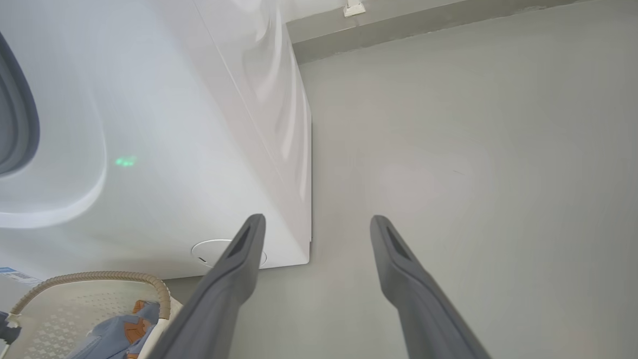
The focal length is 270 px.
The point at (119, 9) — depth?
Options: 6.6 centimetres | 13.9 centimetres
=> 13.9 centimetres
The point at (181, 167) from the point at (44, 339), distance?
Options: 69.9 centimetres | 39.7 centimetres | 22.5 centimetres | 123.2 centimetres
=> 39.7 centimetres
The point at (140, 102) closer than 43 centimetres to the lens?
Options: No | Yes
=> Yes
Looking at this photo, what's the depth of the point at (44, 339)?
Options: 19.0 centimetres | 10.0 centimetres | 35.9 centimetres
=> 35.9 centimetres
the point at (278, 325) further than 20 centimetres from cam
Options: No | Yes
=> Yes
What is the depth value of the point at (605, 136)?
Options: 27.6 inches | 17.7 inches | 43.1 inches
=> 17.7 inches
